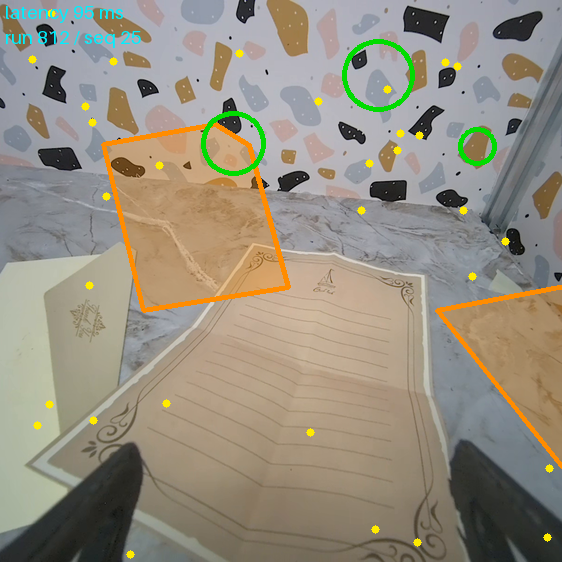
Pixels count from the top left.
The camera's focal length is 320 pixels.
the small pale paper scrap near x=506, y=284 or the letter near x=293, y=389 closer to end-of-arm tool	the letter
